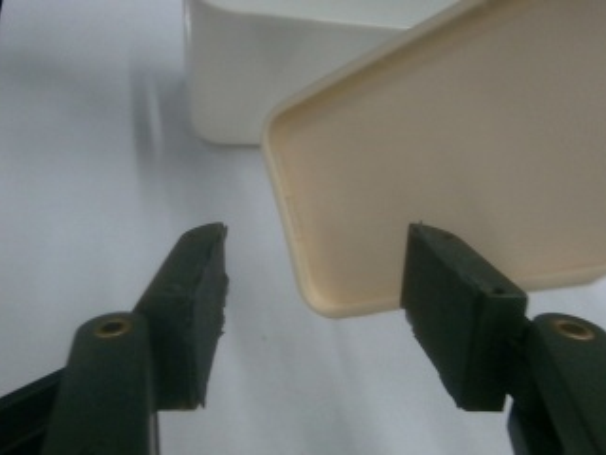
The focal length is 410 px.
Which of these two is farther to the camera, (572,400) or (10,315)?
(10,315)

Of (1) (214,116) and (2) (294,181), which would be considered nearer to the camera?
(2) (294,181)

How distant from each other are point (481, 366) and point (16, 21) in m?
0.35

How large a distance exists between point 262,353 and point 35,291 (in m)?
0.11

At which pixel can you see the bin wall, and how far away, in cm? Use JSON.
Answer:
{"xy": [256, 86], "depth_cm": 22.5}

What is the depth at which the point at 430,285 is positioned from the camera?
8.9 centimetres

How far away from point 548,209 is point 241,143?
0.602 feet

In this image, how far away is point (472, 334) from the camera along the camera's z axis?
2.95 inches

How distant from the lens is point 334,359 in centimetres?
20.2

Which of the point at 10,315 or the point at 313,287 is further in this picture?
the point at 10,315

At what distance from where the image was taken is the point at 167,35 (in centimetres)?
31.5

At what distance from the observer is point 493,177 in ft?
0.40

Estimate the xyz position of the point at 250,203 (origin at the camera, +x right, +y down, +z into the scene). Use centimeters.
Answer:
(-3.1, -1.4, 24.3)

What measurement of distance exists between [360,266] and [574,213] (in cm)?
6.2

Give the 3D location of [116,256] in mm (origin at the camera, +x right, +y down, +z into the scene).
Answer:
(-93, 15, 200)

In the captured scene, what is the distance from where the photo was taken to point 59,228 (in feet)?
0.66

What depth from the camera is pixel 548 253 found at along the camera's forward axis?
117 mm

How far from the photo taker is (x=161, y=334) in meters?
0.07
